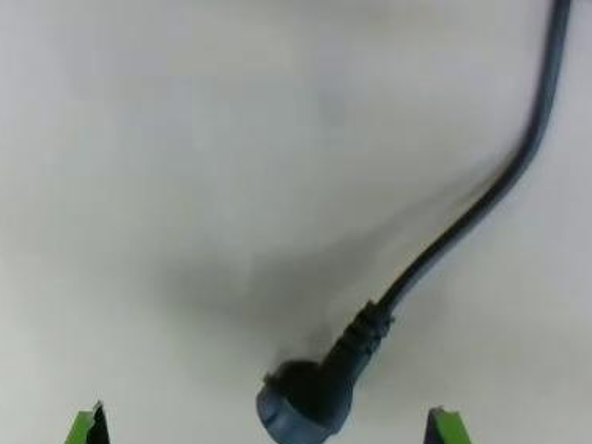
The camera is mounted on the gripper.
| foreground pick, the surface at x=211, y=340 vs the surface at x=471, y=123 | surface at x=471, y=123 |
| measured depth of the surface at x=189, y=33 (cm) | 21 |
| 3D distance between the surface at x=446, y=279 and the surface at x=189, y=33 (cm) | 14 |
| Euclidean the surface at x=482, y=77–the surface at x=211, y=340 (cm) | 16 |
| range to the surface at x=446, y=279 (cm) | 22 |
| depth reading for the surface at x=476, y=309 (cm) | 22 |
